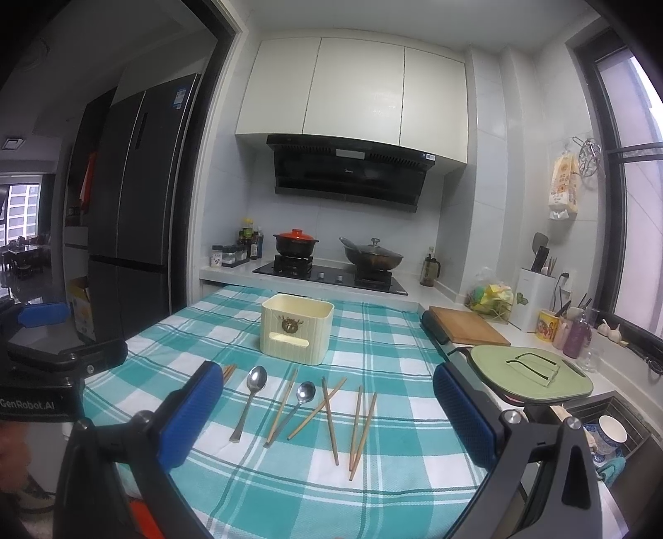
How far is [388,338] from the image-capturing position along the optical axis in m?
0.778

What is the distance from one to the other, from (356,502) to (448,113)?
1.538 meters

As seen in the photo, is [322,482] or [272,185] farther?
[272,185]

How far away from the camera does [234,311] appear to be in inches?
32.45

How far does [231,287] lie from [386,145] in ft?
3.277

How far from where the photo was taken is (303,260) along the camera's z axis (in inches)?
52.60

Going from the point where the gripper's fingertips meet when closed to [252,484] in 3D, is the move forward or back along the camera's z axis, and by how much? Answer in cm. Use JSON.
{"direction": "forward", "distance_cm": 11.3}

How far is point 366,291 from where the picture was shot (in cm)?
110.5

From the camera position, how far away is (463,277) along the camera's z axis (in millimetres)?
1081

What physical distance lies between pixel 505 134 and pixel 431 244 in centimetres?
85.0

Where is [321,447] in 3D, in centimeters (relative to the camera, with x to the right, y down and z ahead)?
(-0.9, 24.6, 33.4)

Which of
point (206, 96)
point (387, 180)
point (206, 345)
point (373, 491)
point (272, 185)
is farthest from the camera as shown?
point (272, 185)

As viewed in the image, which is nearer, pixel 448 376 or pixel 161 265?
pixel 448 376

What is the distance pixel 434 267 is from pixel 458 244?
0.254 metres

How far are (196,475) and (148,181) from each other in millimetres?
1300

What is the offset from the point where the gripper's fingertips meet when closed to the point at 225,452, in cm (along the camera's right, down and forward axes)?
(-14.6, 20.0, 15.7)

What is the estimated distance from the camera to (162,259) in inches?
41.36

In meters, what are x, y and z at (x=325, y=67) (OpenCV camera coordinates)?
(-0.011, -1.194, 1.004)

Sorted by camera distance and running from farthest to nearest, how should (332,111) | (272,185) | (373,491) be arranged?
(272,185), (332,111), (373,491)

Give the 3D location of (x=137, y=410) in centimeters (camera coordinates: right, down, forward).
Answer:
(-31.9, 20.8, 30.3)

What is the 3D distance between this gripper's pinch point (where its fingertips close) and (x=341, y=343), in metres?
0.594

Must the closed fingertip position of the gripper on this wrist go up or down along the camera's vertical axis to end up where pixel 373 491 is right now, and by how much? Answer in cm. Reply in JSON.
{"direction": "down", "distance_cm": 23.5}

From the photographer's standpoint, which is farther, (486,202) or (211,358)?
(486,202)

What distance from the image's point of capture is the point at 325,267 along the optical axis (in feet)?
5.008

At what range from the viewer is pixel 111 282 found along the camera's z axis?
3.679 feet

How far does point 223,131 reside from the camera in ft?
3.296

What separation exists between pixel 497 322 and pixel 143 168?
6.022ft
